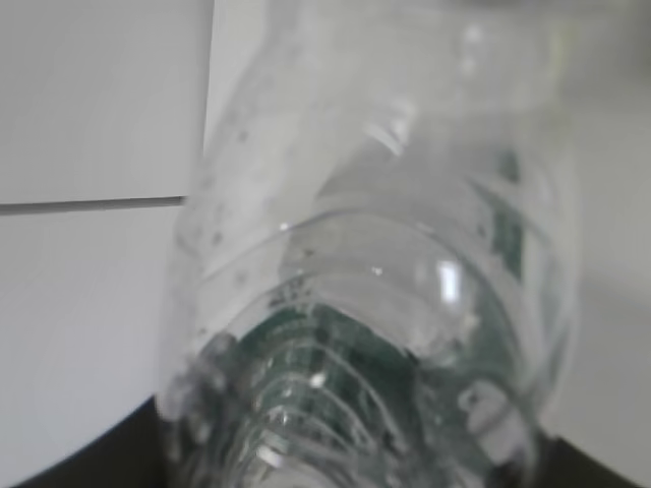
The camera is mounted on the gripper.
So how much further back is the spot at (122, 162) than the spot at (614, 84), then? -> Approx. 0.189 meters
So how much further back is the spot at (67, 181) than the spot at (571, 103), then? -> Approx. 0.155 meters
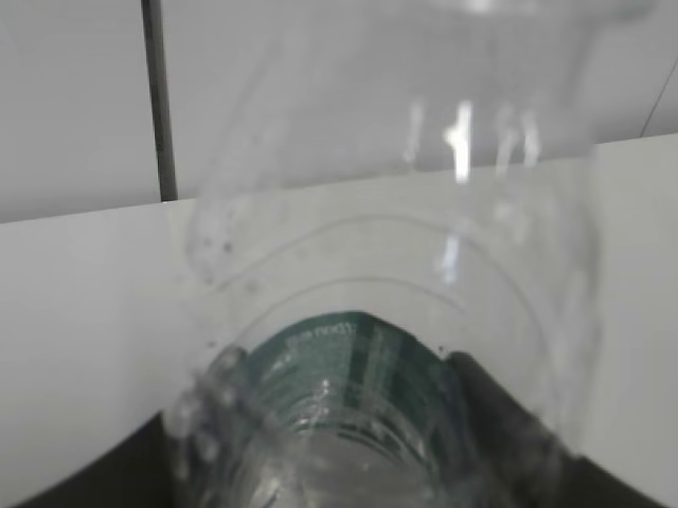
So how much further back is the spot at (425, 85) than the spot at (42, 102), then? -> Approx. 0.083 meters
So how much further back is the spot at (668, 129) than the spot at (49, 399), then? -> Approx. 0.292 meters
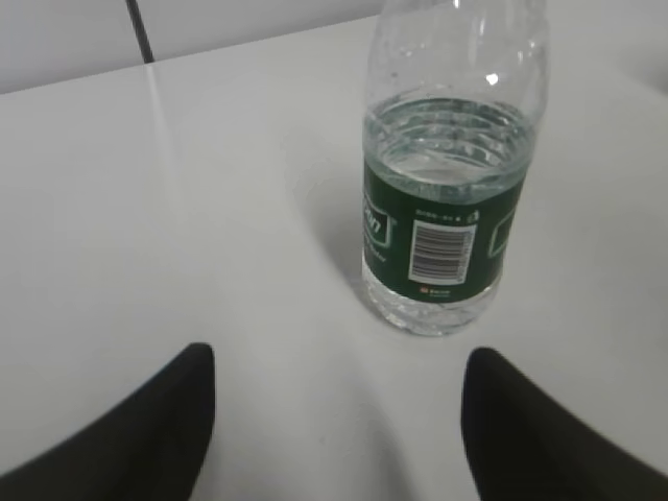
So how much further back is the bottle seen at (448, 208) than the spot at (492, 379), then? -> Approx. 0.065 meters
